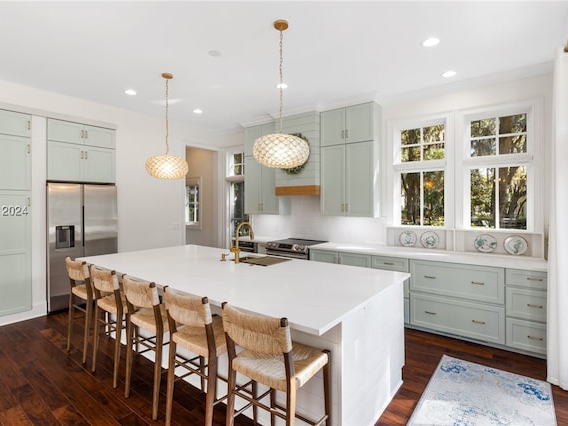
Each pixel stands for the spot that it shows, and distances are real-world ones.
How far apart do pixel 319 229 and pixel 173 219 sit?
8.23ft

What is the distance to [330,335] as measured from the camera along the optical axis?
1765 mm

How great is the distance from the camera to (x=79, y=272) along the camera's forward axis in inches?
107

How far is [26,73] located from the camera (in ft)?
11.3

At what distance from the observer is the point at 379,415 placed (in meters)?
2.20

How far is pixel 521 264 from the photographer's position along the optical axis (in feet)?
10.6

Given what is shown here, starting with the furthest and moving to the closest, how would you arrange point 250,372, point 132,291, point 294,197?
1. point 294,197
2. point 132,291
3. point 250,372

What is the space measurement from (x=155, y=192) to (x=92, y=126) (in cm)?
133

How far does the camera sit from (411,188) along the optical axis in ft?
14.5

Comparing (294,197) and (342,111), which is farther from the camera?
(294,197)

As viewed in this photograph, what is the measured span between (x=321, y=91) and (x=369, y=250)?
2089 mm

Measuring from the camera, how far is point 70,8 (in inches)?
90.8

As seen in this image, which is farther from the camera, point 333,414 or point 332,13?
point 332,13

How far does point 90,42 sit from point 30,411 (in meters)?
2.95

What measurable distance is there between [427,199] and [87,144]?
15.4 ft

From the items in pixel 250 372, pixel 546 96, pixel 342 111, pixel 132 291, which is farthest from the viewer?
pixel 342 111

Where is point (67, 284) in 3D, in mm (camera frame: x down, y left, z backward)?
(941, 2851, -4123)

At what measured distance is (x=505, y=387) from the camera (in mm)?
2595

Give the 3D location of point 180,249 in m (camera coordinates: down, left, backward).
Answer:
(0.44, 1.26, -3.85)

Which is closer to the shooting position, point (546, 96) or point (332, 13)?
point (332, 13)

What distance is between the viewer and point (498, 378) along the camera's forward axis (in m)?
2.72

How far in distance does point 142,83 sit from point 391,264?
12.0 ft

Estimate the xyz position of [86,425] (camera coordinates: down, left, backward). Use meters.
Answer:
(1.38, 1.28, -2.03)
